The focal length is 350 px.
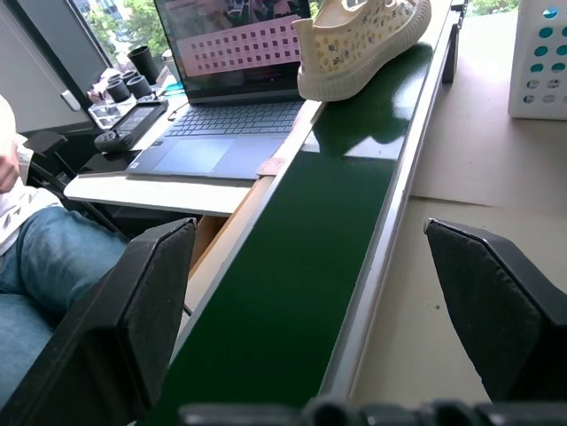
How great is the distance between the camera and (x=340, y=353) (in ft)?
0.495

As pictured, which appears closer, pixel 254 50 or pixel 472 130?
pixel 472 130

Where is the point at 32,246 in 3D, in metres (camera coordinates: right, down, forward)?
(-0.569, 0.075, 0.780)

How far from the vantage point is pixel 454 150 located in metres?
0.325

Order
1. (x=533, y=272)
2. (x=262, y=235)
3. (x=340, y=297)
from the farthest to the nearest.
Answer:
1. (x=262, y=235)
2. (x=340, y=297)
3. (x=533, y=272)

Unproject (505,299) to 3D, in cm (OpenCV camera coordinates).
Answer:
(4.4, 1.7, 6.9)

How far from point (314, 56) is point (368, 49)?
49 mm

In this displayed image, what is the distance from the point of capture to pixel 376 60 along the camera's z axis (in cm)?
31.6

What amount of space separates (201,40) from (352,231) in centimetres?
70.3

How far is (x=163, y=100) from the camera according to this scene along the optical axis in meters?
0.924

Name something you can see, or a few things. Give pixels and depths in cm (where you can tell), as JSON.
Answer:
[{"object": "cream shoe", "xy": [360, 44], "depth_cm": 30.5}, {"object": "open laptop", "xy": [225, 97]}, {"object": "green conveyor belt", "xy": [301, 265]}]

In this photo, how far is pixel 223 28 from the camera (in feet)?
2.322

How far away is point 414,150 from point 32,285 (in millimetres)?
868

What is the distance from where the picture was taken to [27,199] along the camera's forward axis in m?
0.836

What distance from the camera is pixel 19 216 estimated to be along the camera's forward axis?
2.672 ft

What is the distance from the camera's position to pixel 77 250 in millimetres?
767

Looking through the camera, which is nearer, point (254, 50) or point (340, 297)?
point (340, 297)

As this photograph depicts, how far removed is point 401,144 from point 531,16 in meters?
0.155
